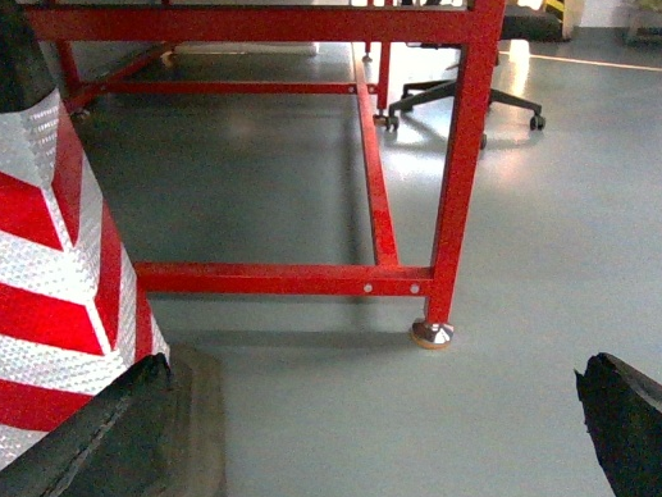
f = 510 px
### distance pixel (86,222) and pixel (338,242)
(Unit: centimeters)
approximately 75.7 centimeters

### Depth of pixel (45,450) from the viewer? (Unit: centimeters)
approximately 7.1 centimeters

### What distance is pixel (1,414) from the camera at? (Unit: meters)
approximately 0.567 meters

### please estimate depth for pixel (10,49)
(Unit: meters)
approximately 0.450 meters

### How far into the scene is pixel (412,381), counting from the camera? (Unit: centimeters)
approximately 87.1 centimeters

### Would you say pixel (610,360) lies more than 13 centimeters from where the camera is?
no

